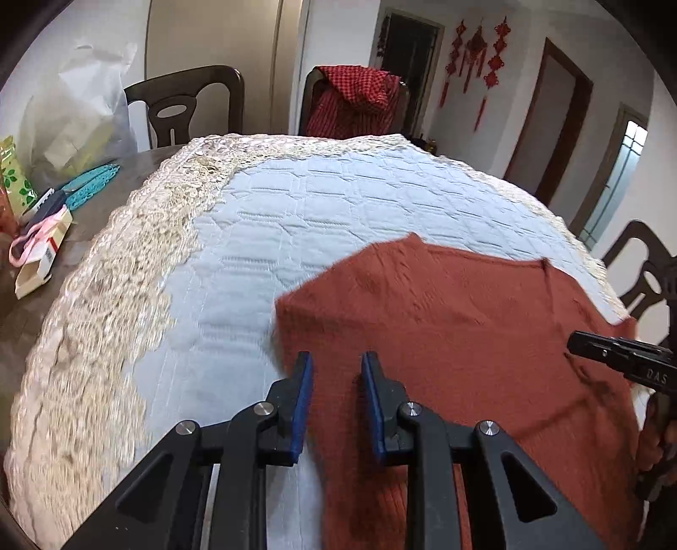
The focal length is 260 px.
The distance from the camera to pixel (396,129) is 83.3 centimetres.
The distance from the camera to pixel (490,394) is 12.9 centimetres.
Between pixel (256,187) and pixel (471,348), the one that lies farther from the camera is pixel (256,187).
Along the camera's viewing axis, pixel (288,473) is 9.9 centimetres out.
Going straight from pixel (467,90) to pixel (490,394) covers 311.1 centimetres.
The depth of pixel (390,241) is 20.8 centimetres.
